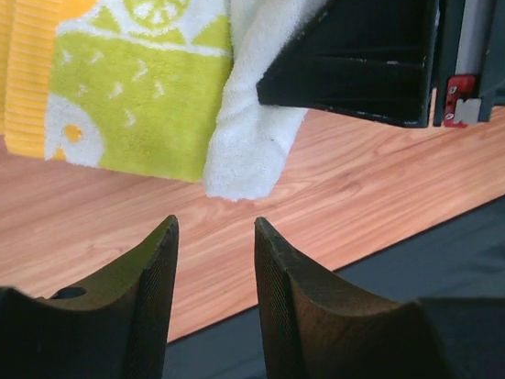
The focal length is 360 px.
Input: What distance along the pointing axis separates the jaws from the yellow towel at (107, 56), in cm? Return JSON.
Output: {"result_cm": 8.0}
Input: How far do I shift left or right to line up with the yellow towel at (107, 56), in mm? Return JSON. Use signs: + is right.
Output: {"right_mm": -55}
